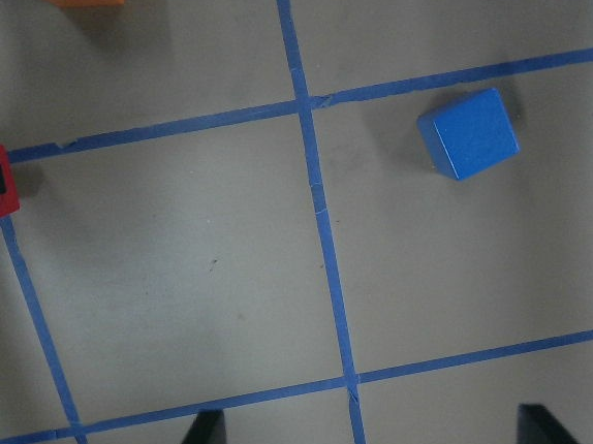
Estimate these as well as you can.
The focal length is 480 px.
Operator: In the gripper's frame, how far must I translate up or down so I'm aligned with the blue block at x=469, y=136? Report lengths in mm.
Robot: 113 millimeters up
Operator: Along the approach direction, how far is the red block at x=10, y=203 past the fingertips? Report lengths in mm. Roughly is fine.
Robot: 210 millimeters
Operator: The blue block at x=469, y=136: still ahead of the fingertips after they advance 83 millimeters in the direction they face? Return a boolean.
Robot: true
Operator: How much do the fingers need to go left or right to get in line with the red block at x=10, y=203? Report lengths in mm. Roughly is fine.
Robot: 256 millimeters left
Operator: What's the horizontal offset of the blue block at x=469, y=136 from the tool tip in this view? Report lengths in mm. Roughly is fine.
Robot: 82 millimeters right
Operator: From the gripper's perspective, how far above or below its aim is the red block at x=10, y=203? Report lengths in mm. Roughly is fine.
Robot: 66 millimeters up
